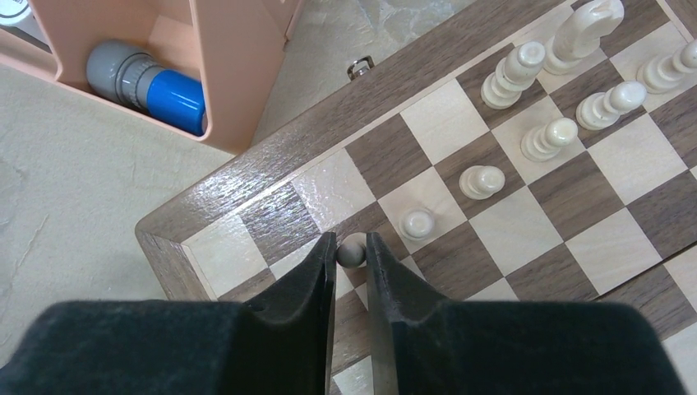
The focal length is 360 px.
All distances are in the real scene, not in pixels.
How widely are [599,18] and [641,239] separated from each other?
0.094 metres

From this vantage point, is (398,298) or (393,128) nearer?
(398,298)

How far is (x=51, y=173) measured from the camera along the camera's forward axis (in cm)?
21.3

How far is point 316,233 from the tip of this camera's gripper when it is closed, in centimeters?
2.6

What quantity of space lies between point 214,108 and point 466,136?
0.113 m

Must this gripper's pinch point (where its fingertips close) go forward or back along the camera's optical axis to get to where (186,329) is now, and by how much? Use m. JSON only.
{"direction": "back", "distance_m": 0.117}

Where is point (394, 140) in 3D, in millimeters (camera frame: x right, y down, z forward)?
(18, -30, 168)

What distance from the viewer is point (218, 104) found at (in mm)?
156

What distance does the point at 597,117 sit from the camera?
15.0 centimetres

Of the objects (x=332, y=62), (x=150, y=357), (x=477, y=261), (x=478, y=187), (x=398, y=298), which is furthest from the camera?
(x=332, y=62)

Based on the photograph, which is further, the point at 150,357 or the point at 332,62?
the point at 332,62

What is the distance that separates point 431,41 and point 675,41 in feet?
0.348

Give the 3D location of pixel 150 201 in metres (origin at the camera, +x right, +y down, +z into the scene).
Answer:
(-0.119, -0.001, 0.206)

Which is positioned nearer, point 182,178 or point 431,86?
point 431,86

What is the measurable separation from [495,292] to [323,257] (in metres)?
0.091

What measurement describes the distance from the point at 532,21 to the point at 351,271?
0.143 meters

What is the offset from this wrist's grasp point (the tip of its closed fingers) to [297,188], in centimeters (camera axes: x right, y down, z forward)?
(-2.6, -2.3, 2.2)

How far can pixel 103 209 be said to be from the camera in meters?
0.209

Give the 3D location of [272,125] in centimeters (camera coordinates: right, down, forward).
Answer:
(-4.6, -4.4, 20.0)

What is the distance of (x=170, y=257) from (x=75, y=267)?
0.082 metres

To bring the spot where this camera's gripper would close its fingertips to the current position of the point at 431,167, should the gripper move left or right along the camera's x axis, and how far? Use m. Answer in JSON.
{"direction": "right", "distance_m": 0.037}

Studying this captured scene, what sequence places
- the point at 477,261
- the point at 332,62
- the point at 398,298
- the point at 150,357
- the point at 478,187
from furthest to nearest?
1. the point at 332,62
2. the point at 477,261
3. the point at 478,187
4. the point at 398,298
5. the point at 150,357

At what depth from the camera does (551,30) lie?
6.39 inches

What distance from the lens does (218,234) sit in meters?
0.175

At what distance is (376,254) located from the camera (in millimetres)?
114

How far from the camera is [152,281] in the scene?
0.204 meters

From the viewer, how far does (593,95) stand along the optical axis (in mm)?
152
